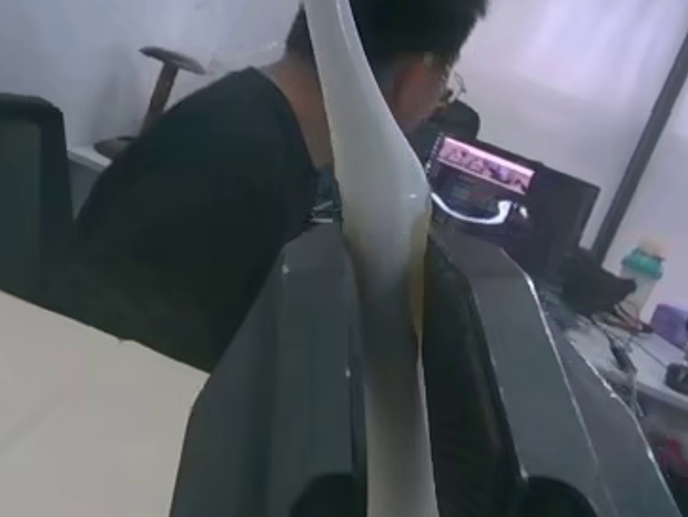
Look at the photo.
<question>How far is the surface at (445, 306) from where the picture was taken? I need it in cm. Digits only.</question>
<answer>8.2</answer>
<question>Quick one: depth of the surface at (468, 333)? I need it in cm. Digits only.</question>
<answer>7.2</answer>
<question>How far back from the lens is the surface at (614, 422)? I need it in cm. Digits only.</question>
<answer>6.5</answer>
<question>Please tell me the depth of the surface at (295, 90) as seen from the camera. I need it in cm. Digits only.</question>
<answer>89.8</answer>
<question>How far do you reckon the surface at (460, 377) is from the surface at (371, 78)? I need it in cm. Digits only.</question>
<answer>4.4</answer>
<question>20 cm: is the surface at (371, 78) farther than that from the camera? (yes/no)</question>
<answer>no</answer>
